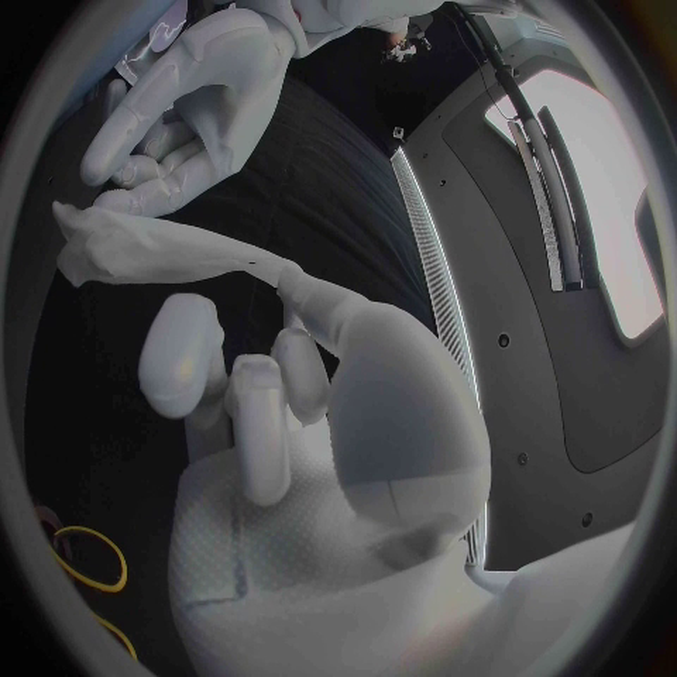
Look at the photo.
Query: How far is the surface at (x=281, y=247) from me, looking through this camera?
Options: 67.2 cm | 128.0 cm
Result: 67.2 cm
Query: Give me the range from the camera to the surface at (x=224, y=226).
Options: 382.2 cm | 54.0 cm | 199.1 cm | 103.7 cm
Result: 54.0 cm
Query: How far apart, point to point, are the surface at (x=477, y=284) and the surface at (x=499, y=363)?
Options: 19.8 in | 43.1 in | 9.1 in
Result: 19.8 in
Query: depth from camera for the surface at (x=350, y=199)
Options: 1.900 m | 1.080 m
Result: 1.080 m
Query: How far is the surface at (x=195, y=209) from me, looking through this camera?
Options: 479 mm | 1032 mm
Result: 479 mm
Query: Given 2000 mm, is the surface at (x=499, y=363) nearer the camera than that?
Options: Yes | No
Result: Yes
